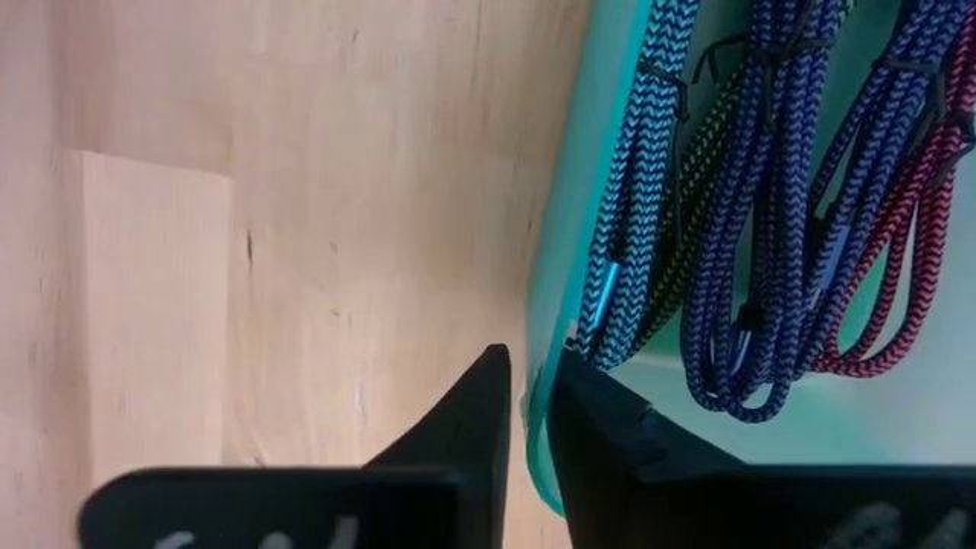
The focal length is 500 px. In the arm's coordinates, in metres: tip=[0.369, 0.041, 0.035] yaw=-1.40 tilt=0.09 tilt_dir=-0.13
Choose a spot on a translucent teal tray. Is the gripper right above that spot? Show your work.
Translucent teal tray: pixel (790, 439)
Where the gripper would land: (516, 303)
Offset right in the picture ≈ 0.082 m
Offset up in the picture ≈ -0.040 m
Picture right, in the arm's axes = (cos(yaw), sin(yaw)) = (cos(-1.40), sin(-1.40)) = (0.170, -0.985)
Picture up, in the arm's axes = (-sin(yaw), cos(yaw)) = (0.985, 0.170)
Move = offset right × picture right + offset up × picture up = 0.082 × (0.170, -0.985) + (-0.040) × (0.985, 0.170) = (-0.025, -0.088) m
Target = tip + move = (0.369, 0.041) + (-0.025, -0.088) = (0.344, -0.047) m
Length of the move = √((-0.025)² + (-0.088)²) = 0.091 m
Lined up (within 0.02 m)? 0.091 ≥ 0.02, so no
